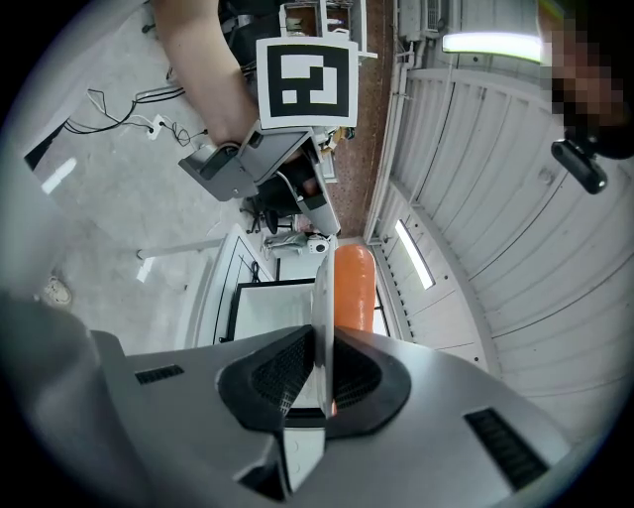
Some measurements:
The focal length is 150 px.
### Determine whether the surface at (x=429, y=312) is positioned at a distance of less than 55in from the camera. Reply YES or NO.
NO

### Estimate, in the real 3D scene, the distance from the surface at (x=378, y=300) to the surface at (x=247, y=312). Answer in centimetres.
396

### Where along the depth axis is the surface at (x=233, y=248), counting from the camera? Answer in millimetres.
626

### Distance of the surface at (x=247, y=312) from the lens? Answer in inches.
21

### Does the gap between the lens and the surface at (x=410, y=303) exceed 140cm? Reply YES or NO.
YES

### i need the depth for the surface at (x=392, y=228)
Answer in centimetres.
348

